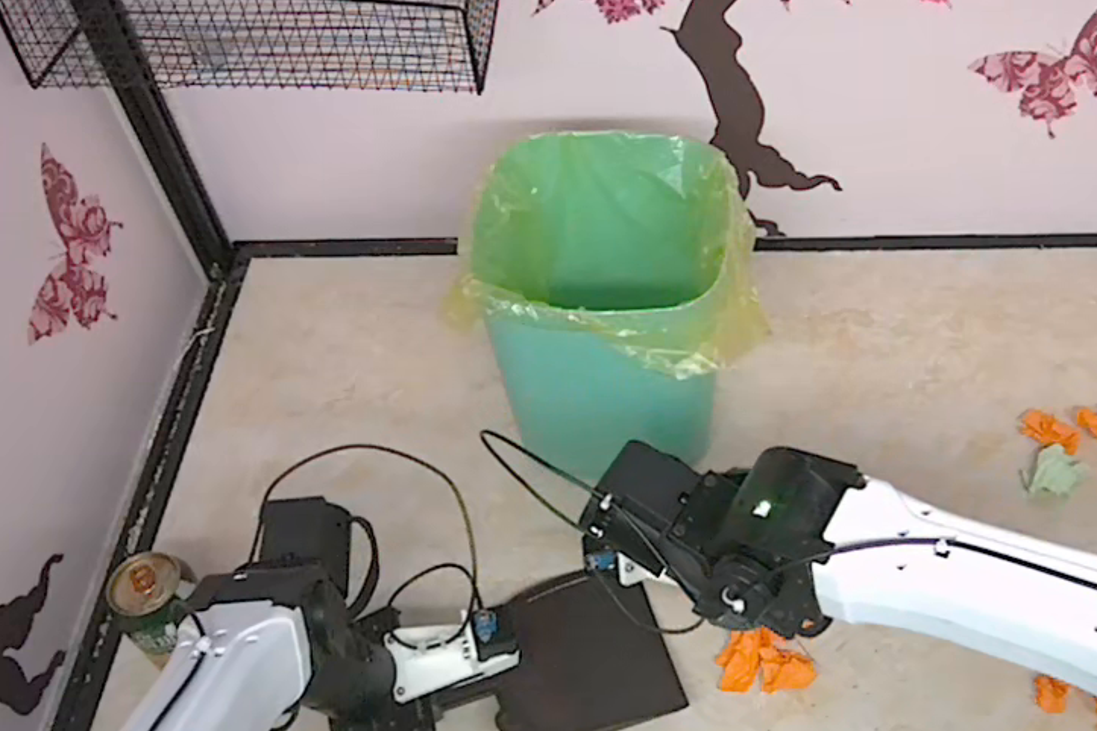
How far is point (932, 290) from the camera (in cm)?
120.5
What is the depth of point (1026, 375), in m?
1.117
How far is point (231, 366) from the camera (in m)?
1.141
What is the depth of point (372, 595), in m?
0.783
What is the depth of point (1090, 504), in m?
1.026
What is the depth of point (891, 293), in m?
1.193
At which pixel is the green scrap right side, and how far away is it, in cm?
(1055, 472), 103.0 cm
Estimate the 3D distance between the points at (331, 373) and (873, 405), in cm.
55.7
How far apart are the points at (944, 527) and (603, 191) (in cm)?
56.8
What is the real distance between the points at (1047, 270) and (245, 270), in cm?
88.7
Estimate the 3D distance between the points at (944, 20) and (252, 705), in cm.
86.0
